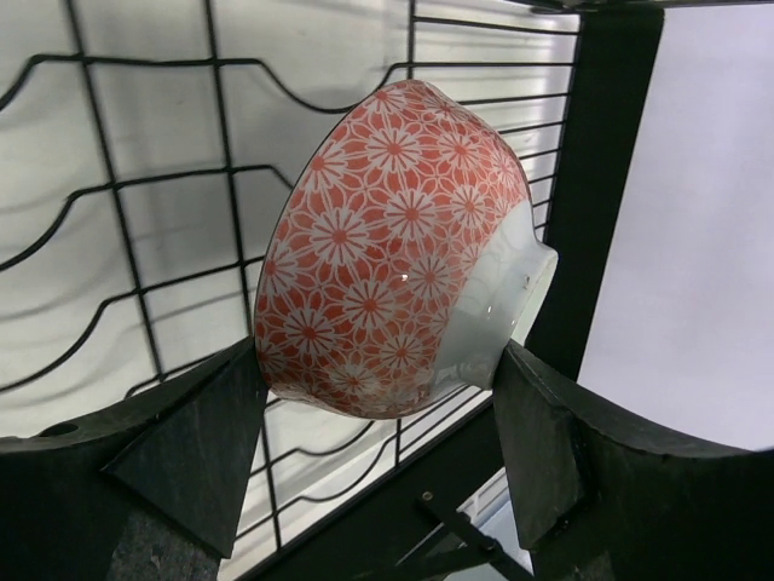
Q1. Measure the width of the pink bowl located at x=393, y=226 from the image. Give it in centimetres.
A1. 6.6 centimeters

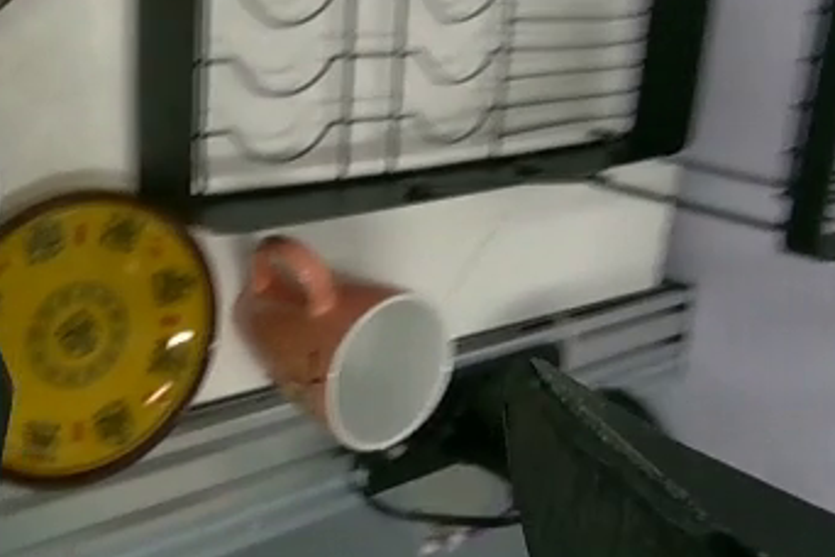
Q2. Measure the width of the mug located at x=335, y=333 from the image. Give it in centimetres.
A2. 6.9 centimeters

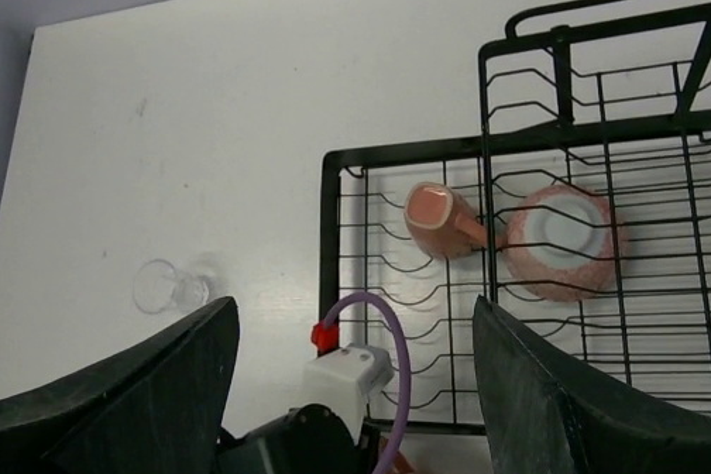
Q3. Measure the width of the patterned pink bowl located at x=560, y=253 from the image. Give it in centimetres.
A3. 9.4 centimeters

